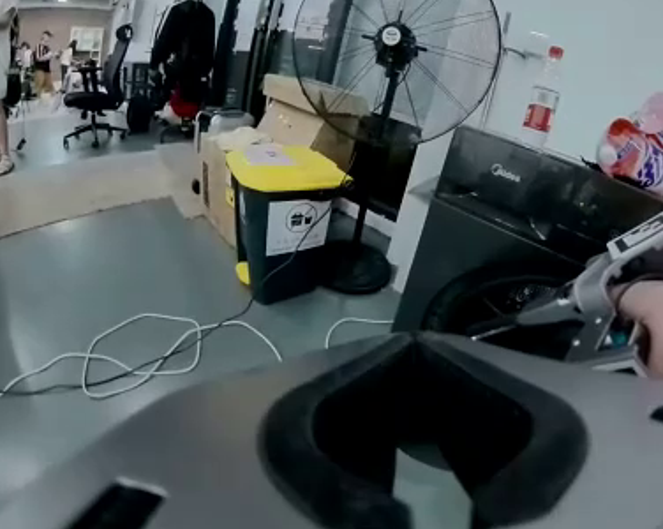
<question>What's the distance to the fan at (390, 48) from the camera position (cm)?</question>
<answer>74.2</answer>
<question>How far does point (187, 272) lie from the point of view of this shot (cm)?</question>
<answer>122.0</answer>
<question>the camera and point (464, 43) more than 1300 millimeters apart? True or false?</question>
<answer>false</answer>
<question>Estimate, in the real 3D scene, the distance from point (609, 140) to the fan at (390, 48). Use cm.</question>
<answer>84.9</answer>
